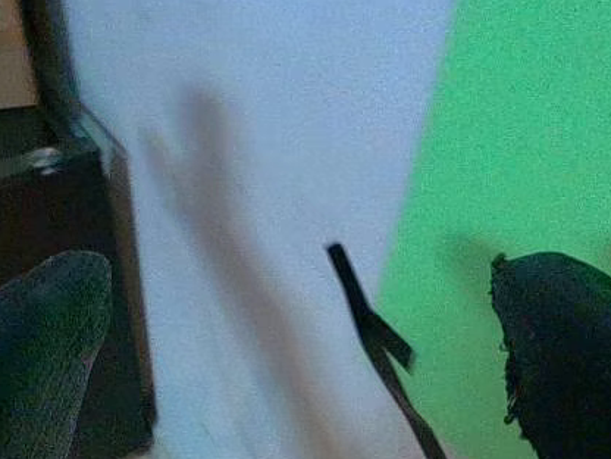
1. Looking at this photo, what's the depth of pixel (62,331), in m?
0.076
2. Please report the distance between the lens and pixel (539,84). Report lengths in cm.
17.8
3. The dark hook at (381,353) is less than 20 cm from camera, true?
No
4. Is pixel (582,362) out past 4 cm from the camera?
Yes
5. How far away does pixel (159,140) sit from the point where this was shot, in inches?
19.0
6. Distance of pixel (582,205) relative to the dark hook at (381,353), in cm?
14.3
